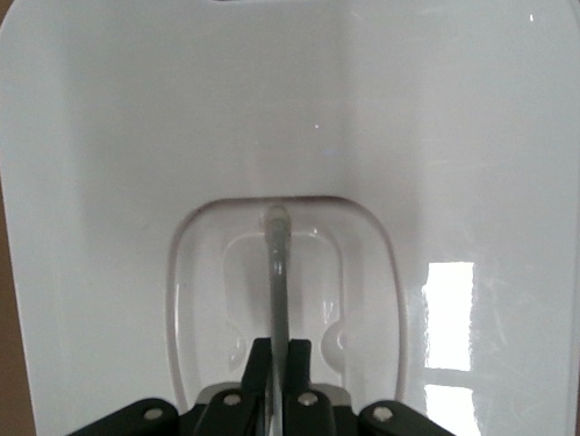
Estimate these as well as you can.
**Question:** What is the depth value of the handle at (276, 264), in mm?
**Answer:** 175 millimetres or so.

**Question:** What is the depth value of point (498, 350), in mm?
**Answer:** 172 millimetres or so.

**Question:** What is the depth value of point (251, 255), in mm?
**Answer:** 184 millimetres or so.

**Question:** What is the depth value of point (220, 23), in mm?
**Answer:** 163 millimetres or so.

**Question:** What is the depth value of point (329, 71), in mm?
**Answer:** 161 millimetres or so.

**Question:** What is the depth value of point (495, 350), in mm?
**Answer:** 172 millimetres or so.

